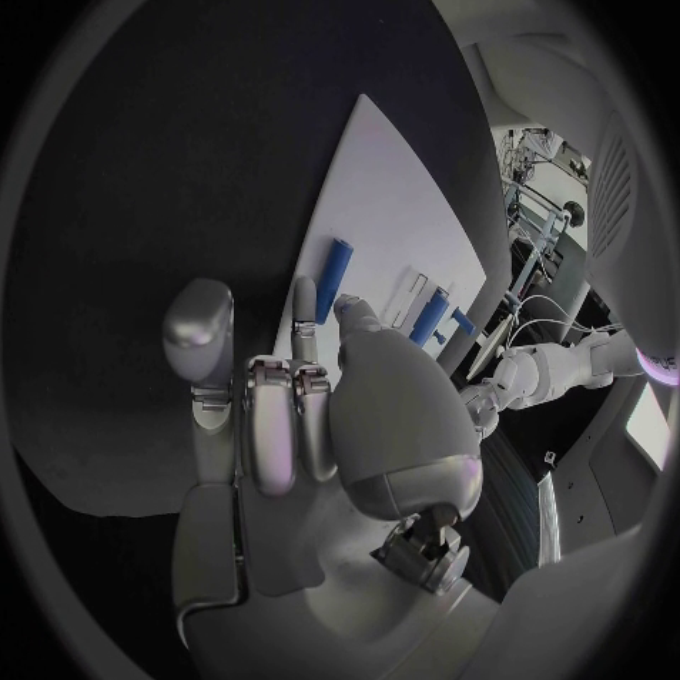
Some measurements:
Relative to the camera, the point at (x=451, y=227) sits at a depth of 0.181 metres.
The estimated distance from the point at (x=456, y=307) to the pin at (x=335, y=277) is 0.264 metres.
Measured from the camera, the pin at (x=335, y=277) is 0.123 metres away.
